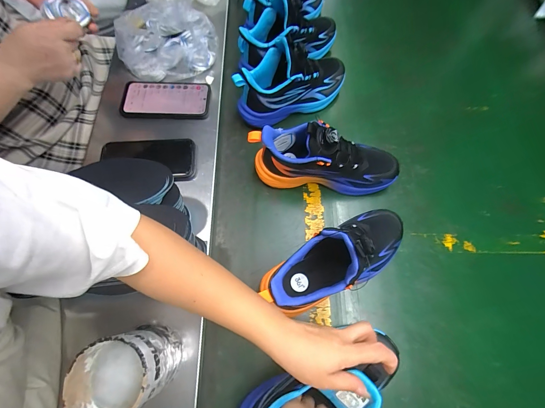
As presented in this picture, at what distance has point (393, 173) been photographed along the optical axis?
469 millimetres

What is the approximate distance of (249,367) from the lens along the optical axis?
40.5 centimetres

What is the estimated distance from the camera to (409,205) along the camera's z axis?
1.633ft

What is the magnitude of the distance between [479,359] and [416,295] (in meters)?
0.123

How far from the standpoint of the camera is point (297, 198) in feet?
1.632

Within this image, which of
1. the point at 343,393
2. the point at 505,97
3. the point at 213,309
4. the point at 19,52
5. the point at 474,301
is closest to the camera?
the point at 213,309

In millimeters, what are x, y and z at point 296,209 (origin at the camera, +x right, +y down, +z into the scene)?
(43, 10, 489)

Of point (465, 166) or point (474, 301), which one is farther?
point (465, 166)

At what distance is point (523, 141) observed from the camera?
1.866 ft

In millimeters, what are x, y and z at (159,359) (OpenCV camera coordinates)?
(-129, 177, 309)

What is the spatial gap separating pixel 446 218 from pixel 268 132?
357 millimetres

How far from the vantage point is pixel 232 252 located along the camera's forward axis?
1.506ft

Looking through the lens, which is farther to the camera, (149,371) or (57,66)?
(57,66)

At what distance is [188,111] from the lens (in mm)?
522

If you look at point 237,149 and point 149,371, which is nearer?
point 149,371

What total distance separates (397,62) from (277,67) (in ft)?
1.029

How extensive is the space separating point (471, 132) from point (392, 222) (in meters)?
0.321

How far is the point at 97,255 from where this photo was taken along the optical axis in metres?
0.208

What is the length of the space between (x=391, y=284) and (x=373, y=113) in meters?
0.349

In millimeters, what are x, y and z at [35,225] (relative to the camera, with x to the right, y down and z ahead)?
(-164, 15, 188)

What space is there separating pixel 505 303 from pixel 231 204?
0.485 m

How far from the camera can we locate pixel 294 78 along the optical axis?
47.1 centimetres

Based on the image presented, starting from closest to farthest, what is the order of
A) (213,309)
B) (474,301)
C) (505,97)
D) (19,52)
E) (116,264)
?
1. (116,264)
2. (213,309)
3. (19,52)
4. (474,301)
5. (505,97)
